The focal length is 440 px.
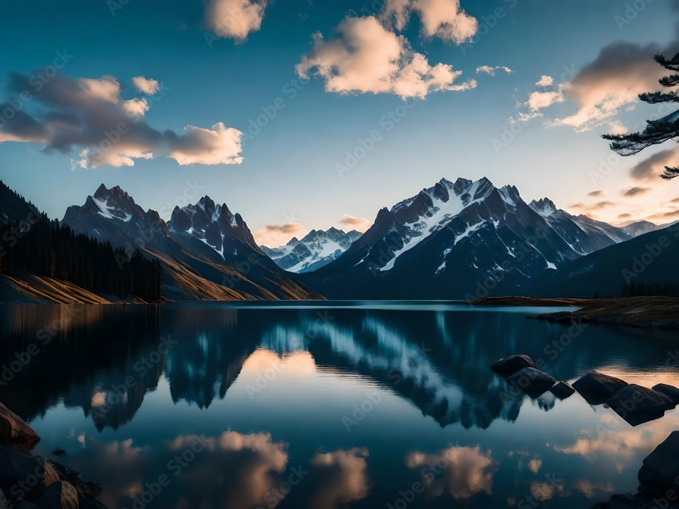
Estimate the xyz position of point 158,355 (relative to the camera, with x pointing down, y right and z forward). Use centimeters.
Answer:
(994, -1784, 4322)

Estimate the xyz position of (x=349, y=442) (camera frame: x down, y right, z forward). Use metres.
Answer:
(7.95, 0.41, 18.72)

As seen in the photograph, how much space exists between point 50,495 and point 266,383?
20.6 metres

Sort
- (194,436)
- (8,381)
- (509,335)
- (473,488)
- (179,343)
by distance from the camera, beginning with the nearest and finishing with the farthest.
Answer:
(473,488)
(194,436)
(8,381)
(179,343)
(509,335)

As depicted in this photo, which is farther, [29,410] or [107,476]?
[29,410]

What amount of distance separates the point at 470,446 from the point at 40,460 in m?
15.5

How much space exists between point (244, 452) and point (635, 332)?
77.7 m

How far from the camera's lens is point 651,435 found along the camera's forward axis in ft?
66.3

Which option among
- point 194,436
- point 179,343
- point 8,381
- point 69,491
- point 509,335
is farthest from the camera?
point 509,335

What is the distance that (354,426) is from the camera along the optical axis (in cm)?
2115

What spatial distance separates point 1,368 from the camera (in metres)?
31.0

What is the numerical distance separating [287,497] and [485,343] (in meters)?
51.4

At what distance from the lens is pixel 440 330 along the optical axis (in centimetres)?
8002

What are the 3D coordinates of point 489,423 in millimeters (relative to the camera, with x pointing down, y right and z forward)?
(8353, 7423, 22205)

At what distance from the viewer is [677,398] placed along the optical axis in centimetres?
2665

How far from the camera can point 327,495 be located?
13.5 m

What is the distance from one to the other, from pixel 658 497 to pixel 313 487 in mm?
10483

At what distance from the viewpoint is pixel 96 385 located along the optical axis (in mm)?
27956

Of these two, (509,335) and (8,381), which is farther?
(509,335)

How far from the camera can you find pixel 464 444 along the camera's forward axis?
61.6 ft

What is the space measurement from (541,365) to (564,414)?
59.9 feet

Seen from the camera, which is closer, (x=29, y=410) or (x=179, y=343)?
(x=29, y=410)

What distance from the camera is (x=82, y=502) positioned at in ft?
40.3
